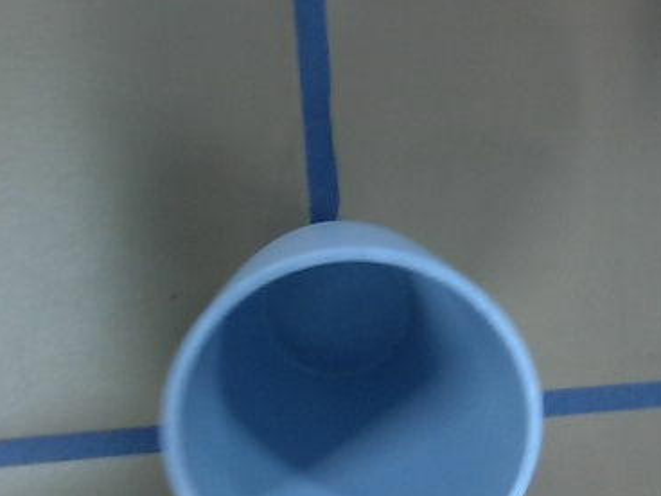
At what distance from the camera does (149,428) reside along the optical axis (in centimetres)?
28.3

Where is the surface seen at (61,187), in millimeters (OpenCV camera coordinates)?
(-85, -19, 267)

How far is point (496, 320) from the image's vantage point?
17.0cm

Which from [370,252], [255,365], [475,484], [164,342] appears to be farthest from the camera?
[164,342]

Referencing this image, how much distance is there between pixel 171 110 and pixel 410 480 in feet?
0.440

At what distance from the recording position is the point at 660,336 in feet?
0.926

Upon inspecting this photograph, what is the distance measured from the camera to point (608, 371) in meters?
0.284

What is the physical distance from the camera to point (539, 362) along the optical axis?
11.15 inches

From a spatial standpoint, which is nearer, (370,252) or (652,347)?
(370,252)

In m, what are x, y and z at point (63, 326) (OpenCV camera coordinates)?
(-0.087, 0.026, 0.276)

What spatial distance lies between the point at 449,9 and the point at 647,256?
105 mm

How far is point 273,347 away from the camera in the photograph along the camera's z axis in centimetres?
27.3

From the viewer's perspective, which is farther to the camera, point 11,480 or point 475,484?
point 11,480

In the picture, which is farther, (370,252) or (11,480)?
(11,480)

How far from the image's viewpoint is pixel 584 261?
276 millimetres

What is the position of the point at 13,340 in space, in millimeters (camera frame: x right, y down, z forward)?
(-103, 30, 276)

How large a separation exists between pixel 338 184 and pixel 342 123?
0.064 feet

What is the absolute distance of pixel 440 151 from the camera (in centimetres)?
26.8

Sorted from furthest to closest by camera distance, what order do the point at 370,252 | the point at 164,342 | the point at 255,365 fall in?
the point at 164,342 > the point at 255,365 > the point at 370,252

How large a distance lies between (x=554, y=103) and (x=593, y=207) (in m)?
0.037

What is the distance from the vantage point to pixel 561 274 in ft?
0.909

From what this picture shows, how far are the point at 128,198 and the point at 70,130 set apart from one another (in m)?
0.027
